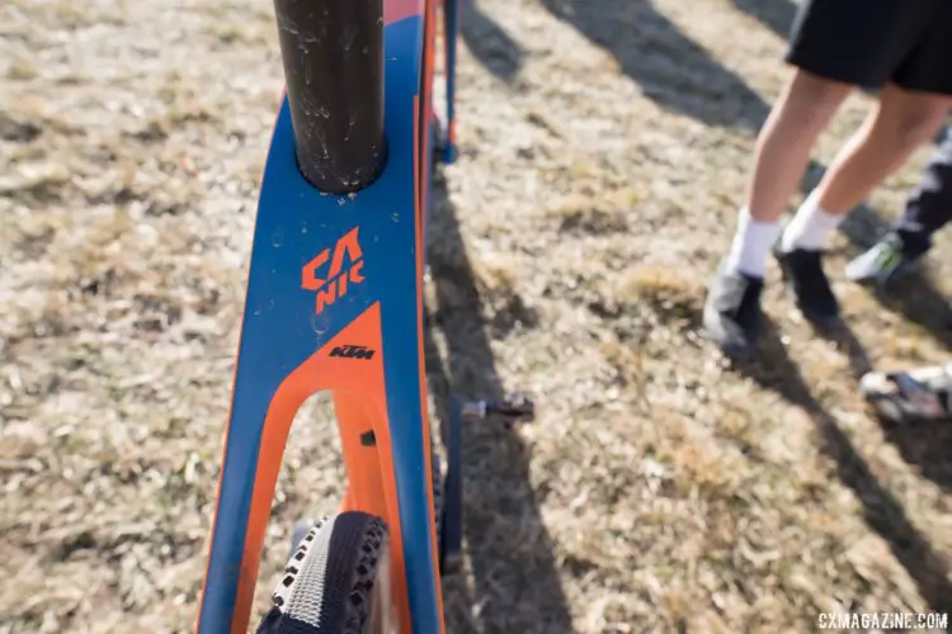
<question>For my depth test, please say which of the white sock located at 752,245 and the surface at 175,511 is the farther object. Format: JSON</question>
<answer>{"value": "white sock located at 752,245"}</answer>
<question>i need the depth for the black athletic shoe located at 734,312
[cm] Format: JSON</question>
<answer>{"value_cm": 191}</answer>
<question>How far is the surface at 188,471 from me, looking through this camera (cm)? Format: JSON</question>
<answer>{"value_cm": 161}</answer>
